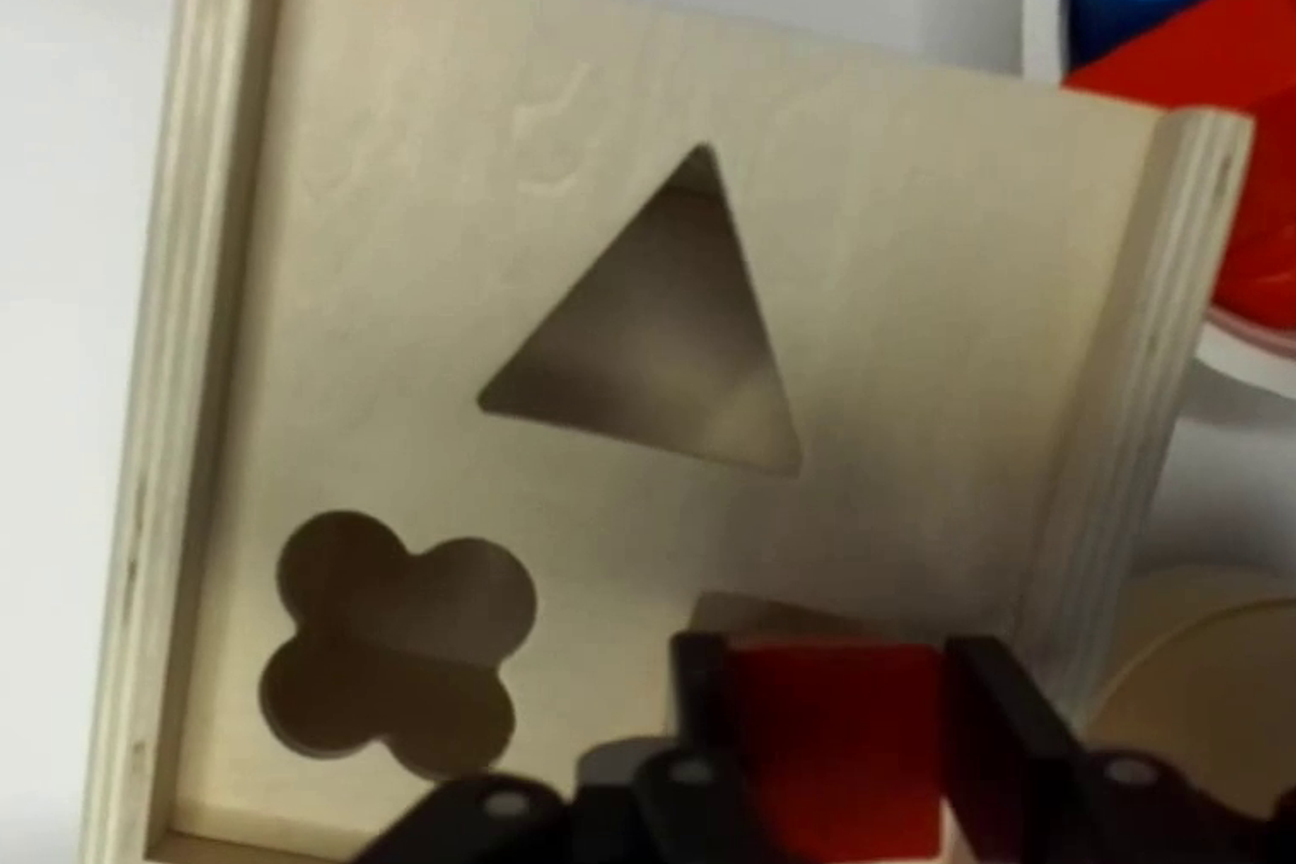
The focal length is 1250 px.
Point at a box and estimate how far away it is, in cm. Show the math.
Position in the image: (931, 250)
Endpoints: (128, 419), (1133, 546)
Span in pixels = sqrt((1133 - 128)**2 + (546 - 419)**2) = 1013 px
Physical span ~ 14.2 cm
Depth = focal length * physical span / span in pixels = 1250 * 14.2 / 1013 = 17.5 cm
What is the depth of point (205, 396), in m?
0.171
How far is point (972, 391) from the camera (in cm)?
18.0
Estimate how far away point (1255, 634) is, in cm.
26.3
